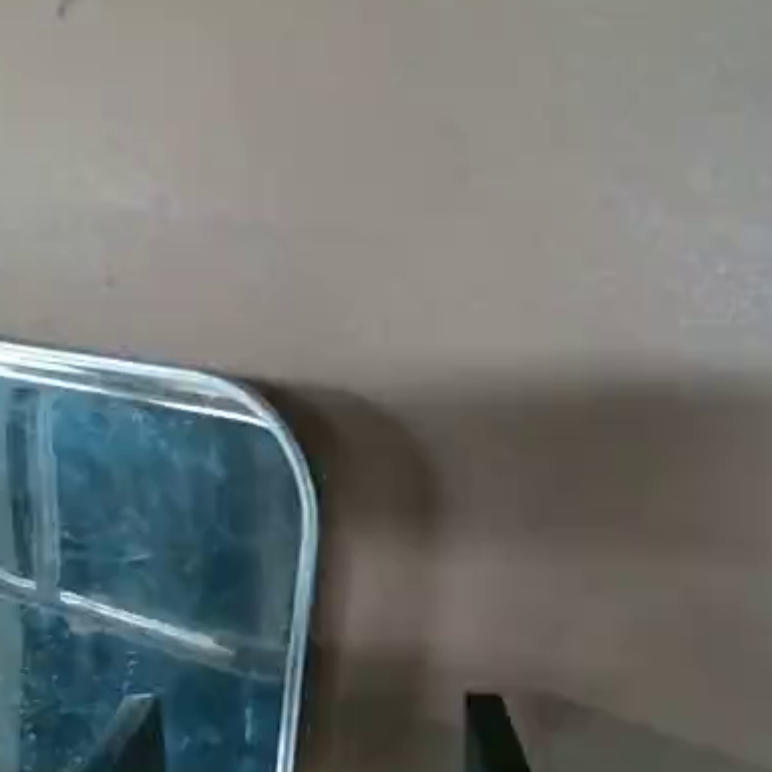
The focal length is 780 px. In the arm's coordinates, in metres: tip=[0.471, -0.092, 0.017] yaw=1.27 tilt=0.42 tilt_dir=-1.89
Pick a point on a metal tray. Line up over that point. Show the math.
Metal tray: pixel (109, 511)
Spot straight below the gripper: (347, 692)
Gap right in the image ≈ -0.064 m
Gap up in the image ≈ 0.036 m
Image right, in the arm's axes = (cos(yaw), sin(yaw)) = (cos(1.27), sin(1.27)) = (0.296, 0.955)
Image up, in the arm's axes = (-sin(yaw), cos(yaw)) = (-0.955, 0.296)
Move = gap right × image right + gap up × image up = -0.064 × (0.296, 0.955) + 0.036 × (-0.955, 0.296) = (-0.053, -0.050) m
Target = tip + move = (0.471, -0.092) + (-0.053, -0.050) = (0.418, -0.142) m
Length of the move = √((-0.053)² + (-0.050)²) = 0.073 m
Already lined up (within 0.02 m)? 0.073 ≥ 0.02, so no
